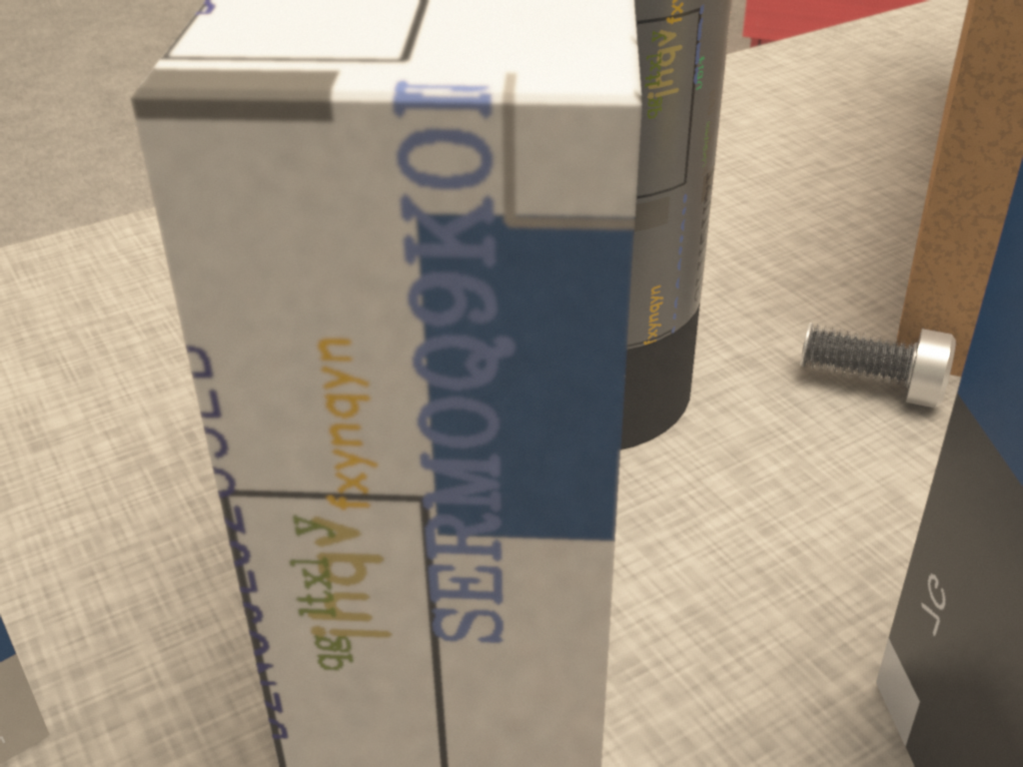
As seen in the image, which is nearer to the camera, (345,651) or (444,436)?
(444,436)

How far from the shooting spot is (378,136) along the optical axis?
12.5 centimetres

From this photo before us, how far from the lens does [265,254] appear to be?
13.4cm

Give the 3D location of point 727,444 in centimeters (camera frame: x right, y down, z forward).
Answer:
(7.0, 2.0, 37.6)

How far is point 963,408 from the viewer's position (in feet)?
0.79

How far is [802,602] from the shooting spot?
1.059 ft

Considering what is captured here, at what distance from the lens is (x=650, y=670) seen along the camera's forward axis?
12.00 inches

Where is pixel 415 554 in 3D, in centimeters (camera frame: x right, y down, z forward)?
(-1.3, 2.4, 16.3)

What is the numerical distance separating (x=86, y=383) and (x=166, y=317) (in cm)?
4.4

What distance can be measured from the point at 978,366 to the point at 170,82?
17.1cm

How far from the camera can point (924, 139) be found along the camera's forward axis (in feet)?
1.81

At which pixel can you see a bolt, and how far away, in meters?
(886,360), 0.386 meters

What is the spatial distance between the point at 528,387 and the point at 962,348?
0.29 meters

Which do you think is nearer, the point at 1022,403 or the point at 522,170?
the point at 522,170

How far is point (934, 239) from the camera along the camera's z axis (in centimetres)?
37.8

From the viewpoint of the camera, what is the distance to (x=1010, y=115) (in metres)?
0.35

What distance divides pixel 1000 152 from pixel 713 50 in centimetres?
10.7

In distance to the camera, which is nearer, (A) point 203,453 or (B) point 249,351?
(B) point 249,351
